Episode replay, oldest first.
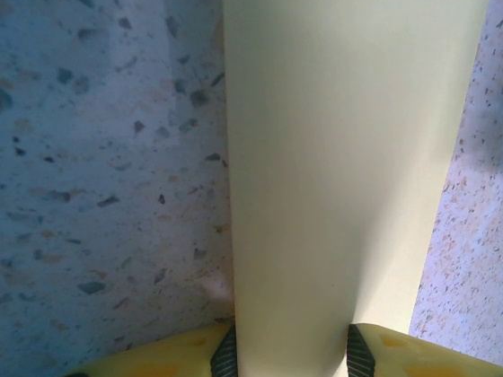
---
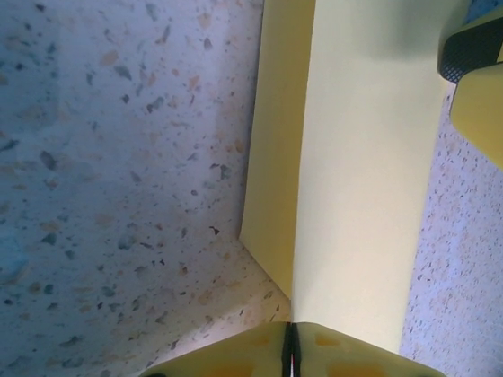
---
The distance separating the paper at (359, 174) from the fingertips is 5.8 centimeters.
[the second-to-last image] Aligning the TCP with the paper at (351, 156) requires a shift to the right.
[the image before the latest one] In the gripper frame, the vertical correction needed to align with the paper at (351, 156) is 4.5 centimeters up.
